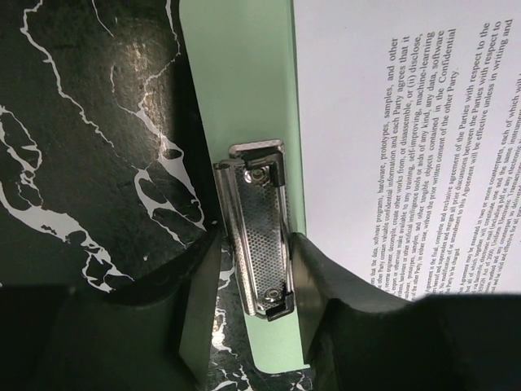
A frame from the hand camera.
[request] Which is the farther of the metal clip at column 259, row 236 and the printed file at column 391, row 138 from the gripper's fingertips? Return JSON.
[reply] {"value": "printed file"}
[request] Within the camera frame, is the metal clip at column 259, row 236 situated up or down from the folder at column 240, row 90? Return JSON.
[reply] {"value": "down"}
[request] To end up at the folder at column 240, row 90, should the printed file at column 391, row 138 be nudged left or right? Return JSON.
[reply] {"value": "left"}
